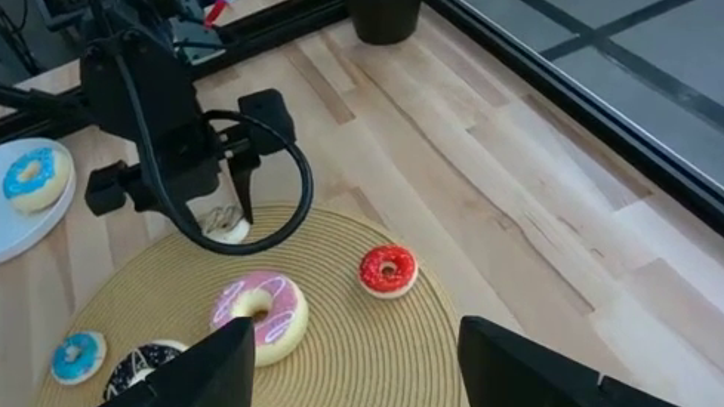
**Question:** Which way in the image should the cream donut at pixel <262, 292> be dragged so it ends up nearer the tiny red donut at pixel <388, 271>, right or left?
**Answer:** right

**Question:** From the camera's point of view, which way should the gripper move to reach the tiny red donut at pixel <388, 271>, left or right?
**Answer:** right

